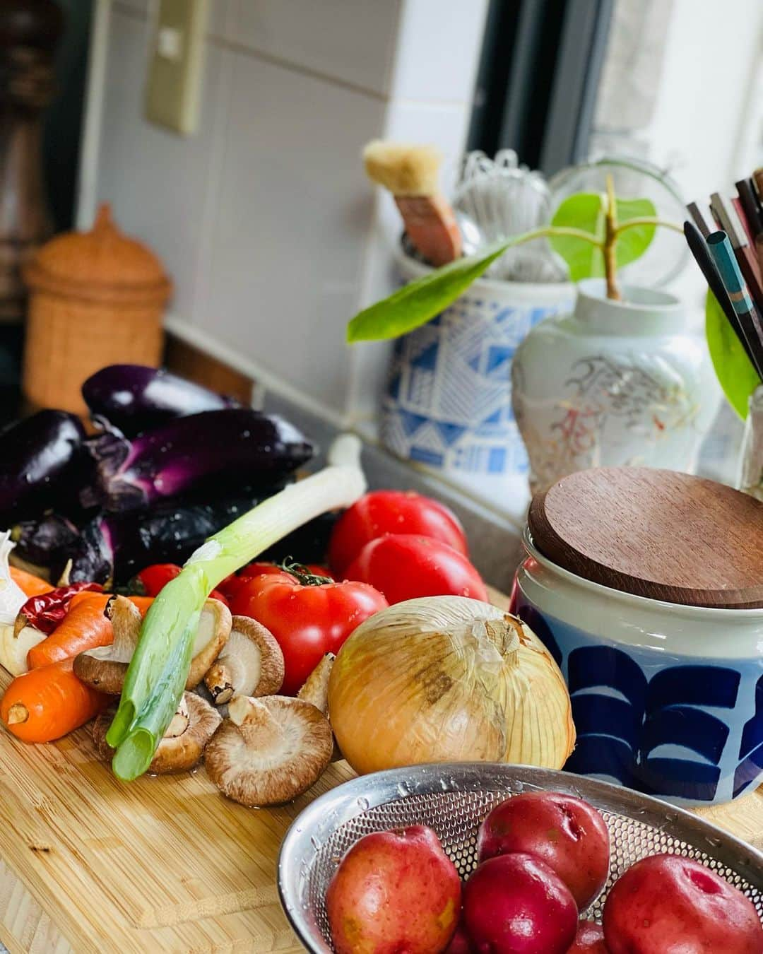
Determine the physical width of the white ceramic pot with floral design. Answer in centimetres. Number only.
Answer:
10.8
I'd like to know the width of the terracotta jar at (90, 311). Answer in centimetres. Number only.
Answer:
11.3
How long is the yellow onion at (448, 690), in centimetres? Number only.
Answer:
9.8
